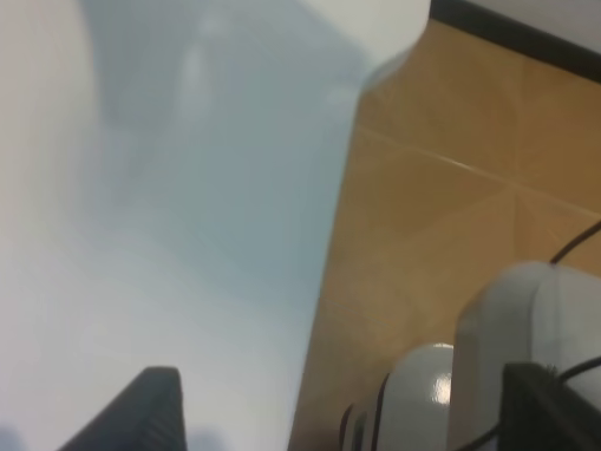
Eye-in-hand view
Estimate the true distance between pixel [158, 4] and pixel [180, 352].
Around 133 mm.
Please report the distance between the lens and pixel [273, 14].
Around 282 mm.
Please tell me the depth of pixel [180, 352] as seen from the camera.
Around 224 mm.
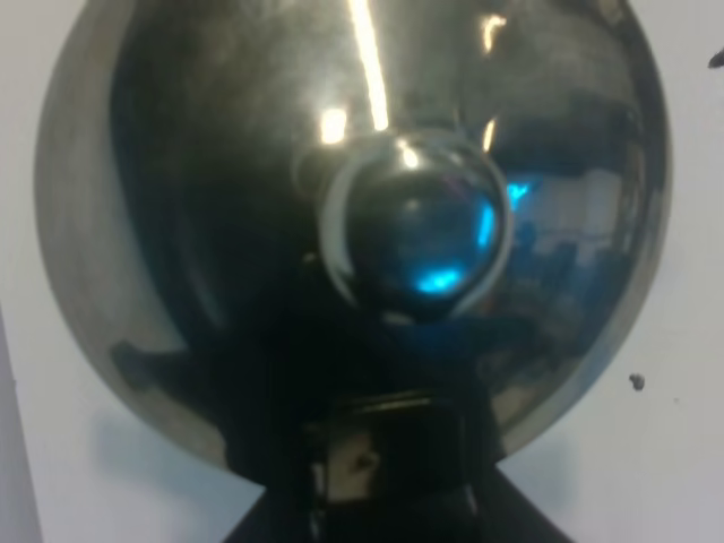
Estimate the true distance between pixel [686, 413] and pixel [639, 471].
Around 28 mm.
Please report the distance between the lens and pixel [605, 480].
Around 260 mm.
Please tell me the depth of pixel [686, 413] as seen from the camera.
Around 246 mm.
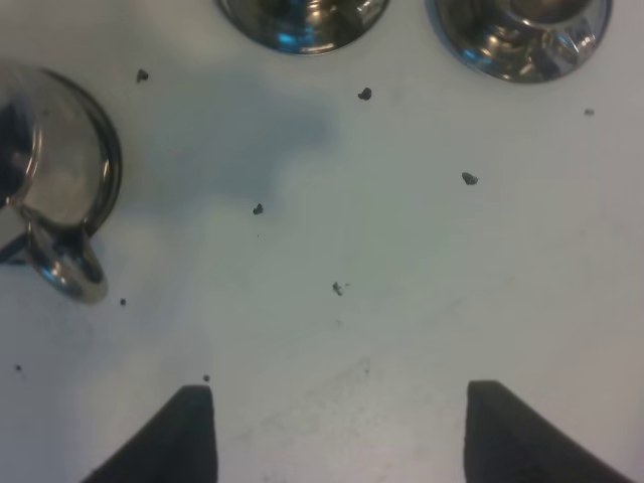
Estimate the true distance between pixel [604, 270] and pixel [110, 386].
Around 273 mm.
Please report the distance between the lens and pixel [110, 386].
Around 322 mm.
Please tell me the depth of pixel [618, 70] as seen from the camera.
Around 335 mm.
